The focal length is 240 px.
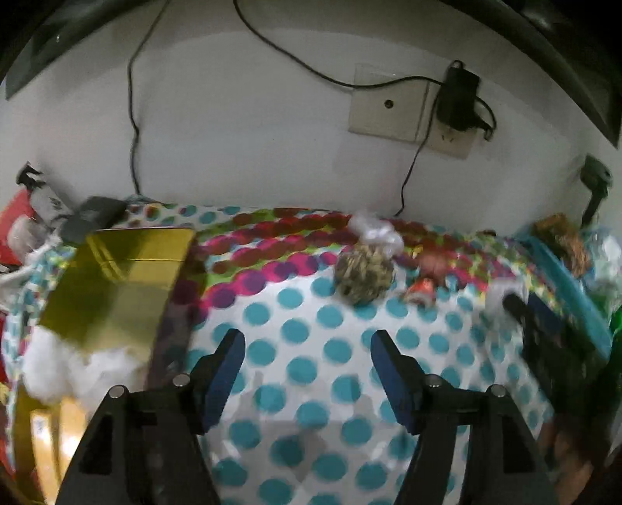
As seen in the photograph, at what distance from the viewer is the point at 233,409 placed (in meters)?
0.148

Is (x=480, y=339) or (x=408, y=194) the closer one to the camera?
(x=480, y=339)

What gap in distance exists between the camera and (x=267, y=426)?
0.142 metres

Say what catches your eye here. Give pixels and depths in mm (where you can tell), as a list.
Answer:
- gold tin tray (113, 288): 199 mm
- spray bottle (39, 194)
- mottled yarn ball (364, 278): 192 mm

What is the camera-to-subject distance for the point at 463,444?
12.6cm

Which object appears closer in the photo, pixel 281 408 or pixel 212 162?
pixel 281 408

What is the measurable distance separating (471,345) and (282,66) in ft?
1.151

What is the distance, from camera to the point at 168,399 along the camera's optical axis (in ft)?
0.205

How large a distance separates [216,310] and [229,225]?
0.122 meters

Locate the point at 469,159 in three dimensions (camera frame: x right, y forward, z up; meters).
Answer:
(0.222, 0.245, 0.148)

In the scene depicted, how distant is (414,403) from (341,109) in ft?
0.889

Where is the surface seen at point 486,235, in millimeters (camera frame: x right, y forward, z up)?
(313, 326, 58)

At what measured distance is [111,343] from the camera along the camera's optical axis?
160 mm

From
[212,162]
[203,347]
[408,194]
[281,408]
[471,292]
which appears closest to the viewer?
[281,408]

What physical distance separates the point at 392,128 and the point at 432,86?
7.6 cm

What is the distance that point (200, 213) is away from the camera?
0.974 ft

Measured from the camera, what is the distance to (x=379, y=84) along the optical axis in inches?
7.42

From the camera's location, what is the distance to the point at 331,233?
28.7cm
